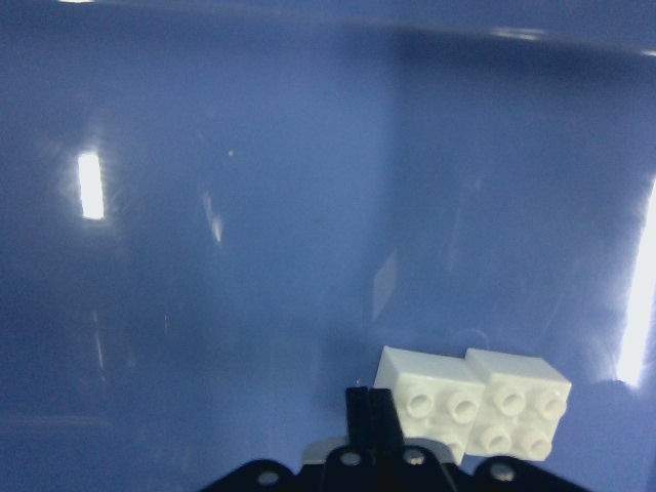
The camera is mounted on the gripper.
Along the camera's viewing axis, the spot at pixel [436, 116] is 0.156 meters out.
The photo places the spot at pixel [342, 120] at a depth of 0.152 meters.
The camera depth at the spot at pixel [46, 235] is 0.146 meters.
